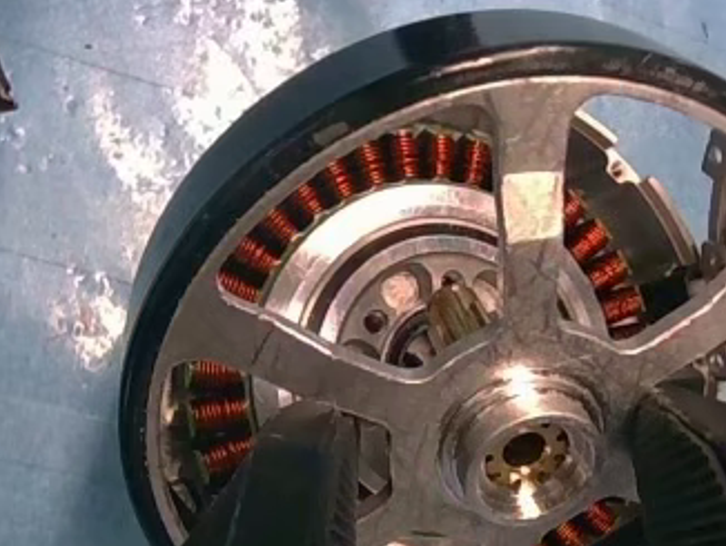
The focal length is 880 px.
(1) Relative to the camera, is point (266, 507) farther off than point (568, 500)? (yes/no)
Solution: no
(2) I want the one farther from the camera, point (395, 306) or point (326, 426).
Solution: point (395, 306)
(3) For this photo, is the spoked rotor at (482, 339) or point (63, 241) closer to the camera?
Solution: spoked rotor at (482, 339)
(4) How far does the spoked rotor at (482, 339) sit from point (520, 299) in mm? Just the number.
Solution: 6
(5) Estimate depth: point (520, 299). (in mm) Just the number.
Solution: 87
